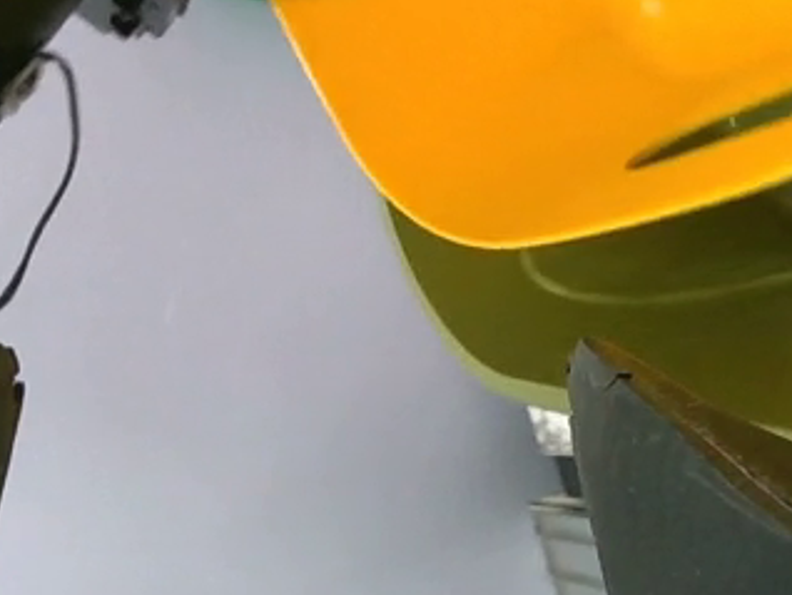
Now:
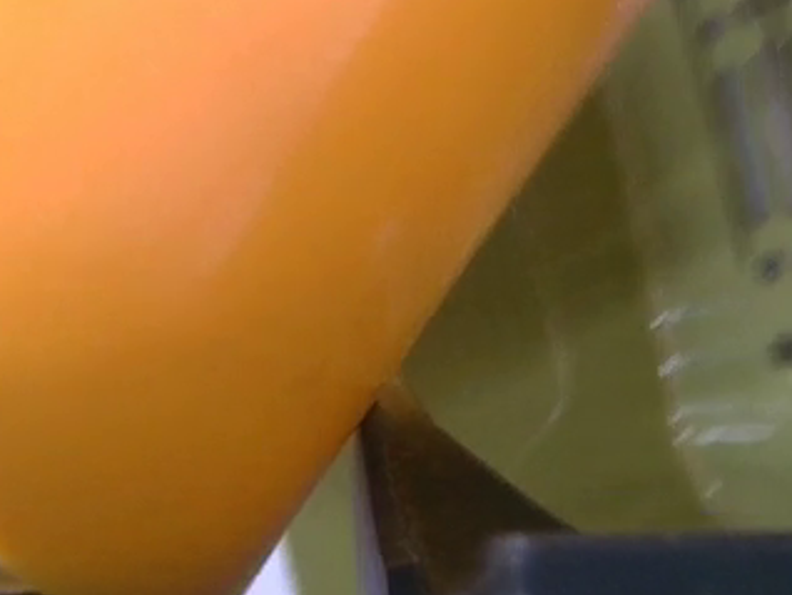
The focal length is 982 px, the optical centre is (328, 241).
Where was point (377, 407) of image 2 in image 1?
on the gripper
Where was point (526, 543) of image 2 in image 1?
on the gripper
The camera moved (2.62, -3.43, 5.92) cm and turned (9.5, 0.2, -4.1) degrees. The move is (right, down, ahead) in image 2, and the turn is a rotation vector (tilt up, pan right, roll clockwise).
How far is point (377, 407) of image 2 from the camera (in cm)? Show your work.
Match in image 1: it moves with the camera, so can't triangulate
Estimated depth ≈ 11.2 cm
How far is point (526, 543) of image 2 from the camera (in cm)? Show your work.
Match in image 1: it moves with the camera, so can't triangulate
Estimated depth ≈ 3.4 cm
